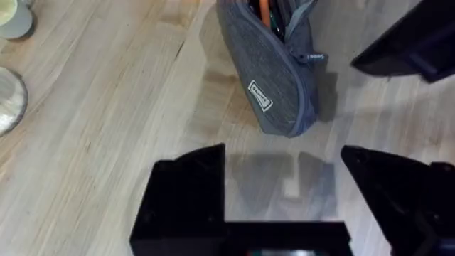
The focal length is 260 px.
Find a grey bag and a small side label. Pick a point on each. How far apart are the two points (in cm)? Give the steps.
Grey bag: pixel (274, 63), depth: about 27.1 cm
Small side label: pixel (264, 102), depth: about 30.3 cm
Difference across the image: about 3.7 cm
Depth difference = 30.3 - 27.1 = 3.2 cm
Total distance = sqrt(difference across the image^2 + depth difference^2) = sqrt(3.7^2 + 3.2^2) = 4.9 cm
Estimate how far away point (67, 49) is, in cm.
35.8
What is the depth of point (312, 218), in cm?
31.5
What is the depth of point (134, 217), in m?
0.31
